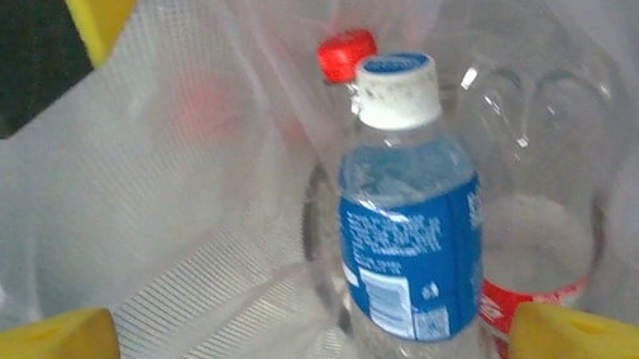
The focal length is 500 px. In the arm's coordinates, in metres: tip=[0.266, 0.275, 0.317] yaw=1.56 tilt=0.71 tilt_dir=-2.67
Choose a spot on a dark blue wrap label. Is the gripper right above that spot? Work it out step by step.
Dark blue wrap label: pixel (413, 257)
Where the gripper would land: (417, 278)
Error right in the image ≈ -0.001 m
Error up in the image ≈ 0.009 m
Image right, in the arm's axes = (cos(yaw), sin(yaw)) = (cos(1.56), sin(1.56)) = (0.011, 1.000)
Image up, in the arm's axes = (-sin(yaw), cos(yaw)) = (-1.000, 0.011)
Move = error right × image right + error up × image up = -0.001 × (0.011, 1.000) + 0.009 × (-1.000, 0.011) = (-0.009, -0.001) m
New position = tip + move = (0.266, 0.275) + (-0.009, -0.001) = (0.257, 0.274) m
Length of the move = √((-0.009)² + (-0.001)²) = 0.009 m
Lined up (within 0.02 m)? 0.009 < 0.02, so yes
